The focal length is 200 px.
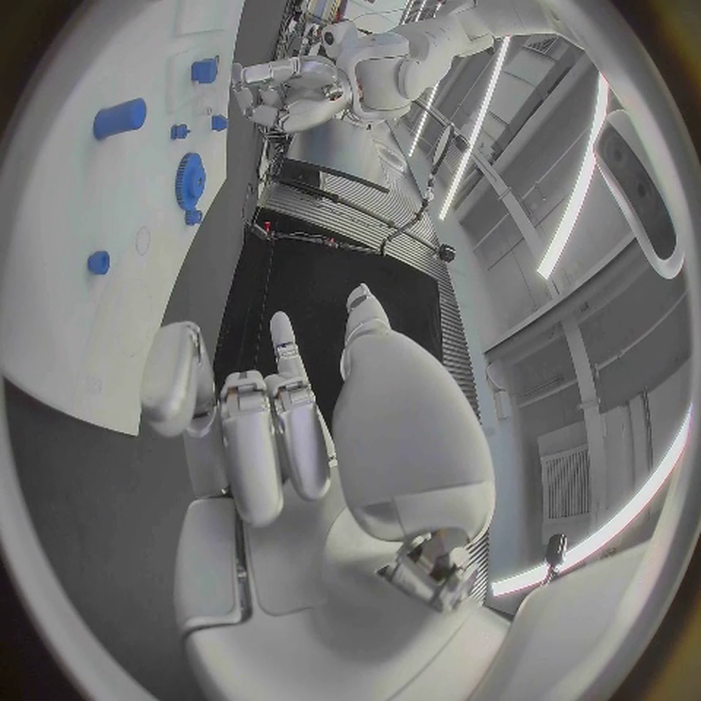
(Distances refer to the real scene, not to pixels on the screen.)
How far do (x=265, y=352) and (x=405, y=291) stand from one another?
0.964 m

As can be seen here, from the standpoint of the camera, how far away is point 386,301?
1.190 m

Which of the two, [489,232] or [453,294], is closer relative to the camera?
[453,294]

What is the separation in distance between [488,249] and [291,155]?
309.2 centimetres

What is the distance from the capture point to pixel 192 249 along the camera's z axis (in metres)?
0.249

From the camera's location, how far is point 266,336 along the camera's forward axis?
2.766 ft

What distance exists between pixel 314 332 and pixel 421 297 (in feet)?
2.834

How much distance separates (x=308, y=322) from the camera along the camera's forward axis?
0.946 m

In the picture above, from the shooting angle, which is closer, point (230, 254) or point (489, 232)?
point (230, 254)

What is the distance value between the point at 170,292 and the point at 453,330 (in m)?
1.949

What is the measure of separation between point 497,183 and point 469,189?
888 millimetres

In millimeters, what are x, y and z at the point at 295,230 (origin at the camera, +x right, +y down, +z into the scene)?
(-261, -529, 979)

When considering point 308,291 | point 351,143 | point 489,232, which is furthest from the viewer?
point 489,232

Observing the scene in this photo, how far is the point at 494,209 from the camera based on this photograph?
2.203 metres

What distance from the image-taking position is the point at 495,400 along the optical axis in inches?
68.75

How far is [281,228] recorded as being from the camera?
95.2cm

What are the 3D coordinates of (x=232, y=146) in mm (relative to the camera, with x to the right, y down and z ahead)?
(-231, -341, 287)

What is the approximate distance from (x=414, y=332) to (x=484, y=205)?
2.760 metres

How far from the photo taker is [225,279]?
1.618ft

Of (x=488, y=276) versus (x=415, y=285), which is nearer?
(x=415, y=285)

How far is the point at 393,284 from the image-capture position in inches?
49.65

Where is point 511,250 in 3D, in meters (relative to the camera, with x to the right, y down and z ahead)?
(2.359, -1.130, 2.026)

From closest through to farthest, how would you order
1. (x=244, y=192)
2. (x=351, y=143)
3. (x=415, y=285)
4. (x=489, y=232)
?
(x=244, y=192), (x=351, y=143), (x=415, y=285), (x=489, y=232)
